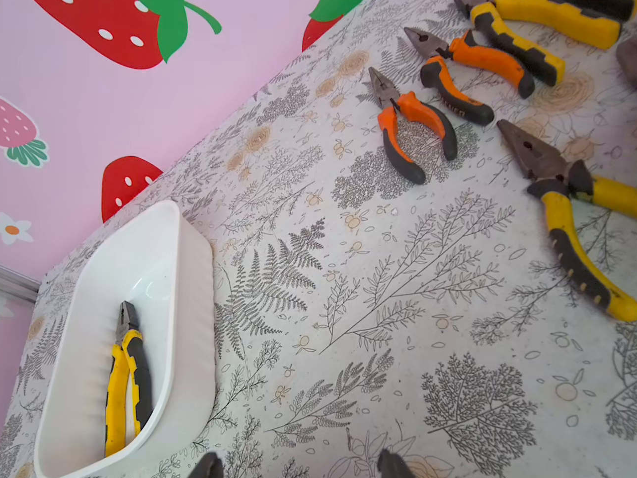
Which of the yellow-and-black pliers seen at x=561, y=180 and the yellow-handled pliers seen at x=130, y=368 is the closer one to the gripper's fingertips?
Answer:
yellow-and-black pliers
Looking at this photo, which direction (right or left) should the gripper shift to avoid the white storage box seen at x=150, y=267?
Answer:
right
Would a 50 centimeters forward shift leave the gripper's fingertips short of the white storage box seen at x=150, y=267? Write 1 for yes and 0 for no.
Answer:
0
In this photo, which way must the white storage box seen at x=150, y=267 travel vertically to reach the yellow-handled pliers seen at x=130, y=368: up or down?
Answer:
down
